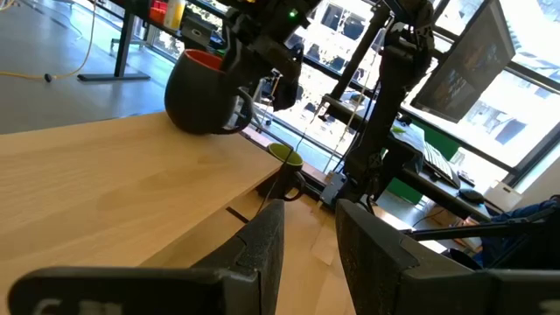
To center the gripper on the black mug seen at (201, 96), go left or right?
Left for the black mug seen at (201, 96).
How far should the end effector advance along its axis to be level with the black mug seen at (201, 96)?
30 cm in the pointing direction.
